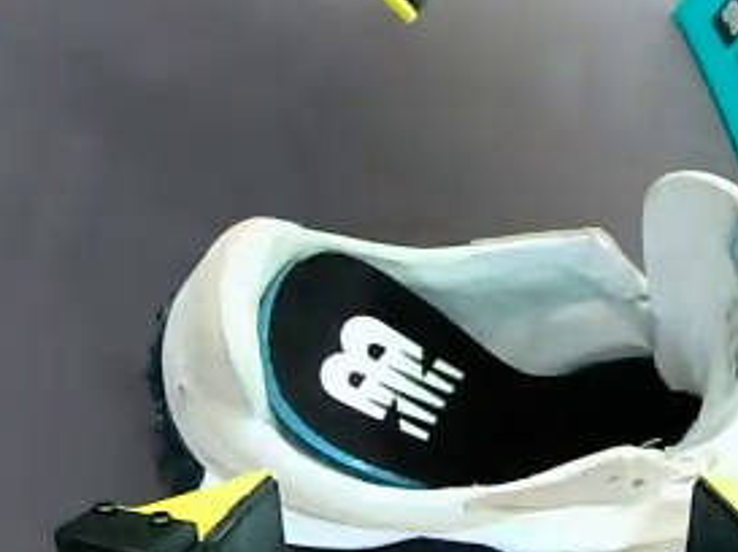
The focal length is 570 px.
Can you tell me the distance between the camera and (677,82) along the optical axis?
17.78 inches

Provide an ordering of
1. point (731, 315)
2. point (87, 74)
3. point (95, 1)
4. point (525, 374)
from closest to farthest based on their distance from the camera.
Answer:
point (731, 315)
point (525, 374)
point (87, 74)
point (95, 1)

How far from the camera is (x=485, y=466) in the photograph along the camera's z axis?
176 mm

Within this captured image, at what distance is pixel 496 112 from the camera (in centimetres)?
36.1

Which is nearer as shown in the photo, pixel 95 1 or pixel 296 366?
pixel 296 366

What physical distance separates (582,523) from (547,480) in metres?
0.053

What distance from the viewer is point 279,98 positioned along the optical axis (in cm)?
32.5

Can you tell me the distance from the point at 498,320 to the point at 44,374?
0.627ft

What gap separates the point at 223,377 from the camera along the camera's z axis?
0.426 ft

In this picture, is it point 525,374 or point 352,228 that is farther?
point 352,228

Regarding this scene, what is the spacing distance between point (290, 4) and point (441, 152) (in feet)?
0.551

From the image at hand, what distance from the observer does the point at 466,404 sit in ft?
0.602

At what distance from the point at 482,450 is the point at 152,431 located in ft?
0.435

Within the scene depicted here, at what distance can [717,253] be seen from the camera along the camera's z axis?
126mm

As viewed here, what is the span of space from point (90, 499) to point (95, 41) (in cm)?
27.5

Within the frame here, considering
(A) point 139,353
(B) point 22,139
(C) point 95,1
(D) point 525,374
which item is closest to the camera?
(D) point 525,374

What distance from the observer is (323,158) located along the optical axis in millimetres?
308

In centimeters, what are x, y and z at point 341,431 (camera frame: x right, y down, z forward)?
(-0.8, 4.0, 14.3)

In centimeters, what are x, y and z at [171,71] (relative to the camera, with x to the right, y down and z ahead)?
(-12.5, -12.2, 32.0)

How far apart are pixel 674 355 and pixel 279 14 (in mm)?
338

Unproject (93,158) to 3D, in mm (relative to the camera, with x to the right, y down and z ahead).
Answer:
(-151, -61, 277)

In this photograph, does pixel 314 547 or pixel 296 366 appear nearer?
pixel 296 366

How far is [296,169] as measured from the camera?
0.986 feet
